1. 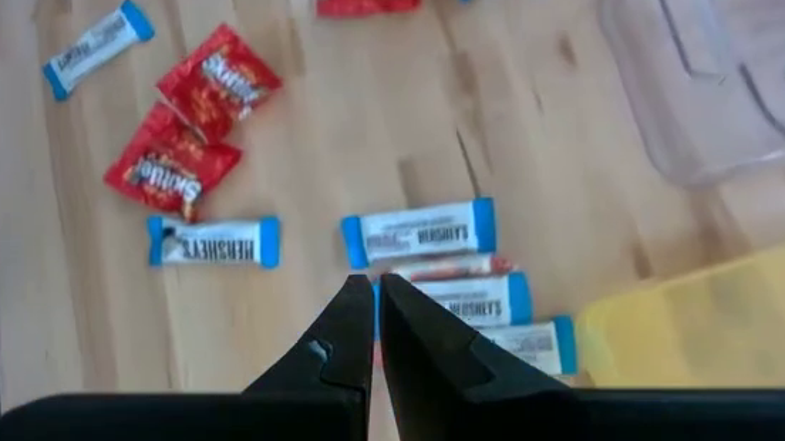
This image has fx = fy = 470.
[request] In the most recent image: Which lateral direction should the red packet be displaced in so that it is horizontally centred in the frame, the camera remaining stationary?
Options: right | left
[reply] right
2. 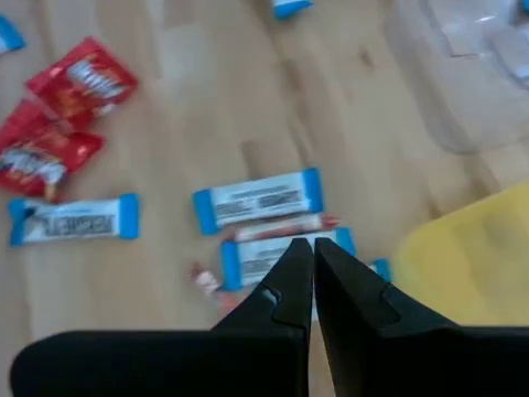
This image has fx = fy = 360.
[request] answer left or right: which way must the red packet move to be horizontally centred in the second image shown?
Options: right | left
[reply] right
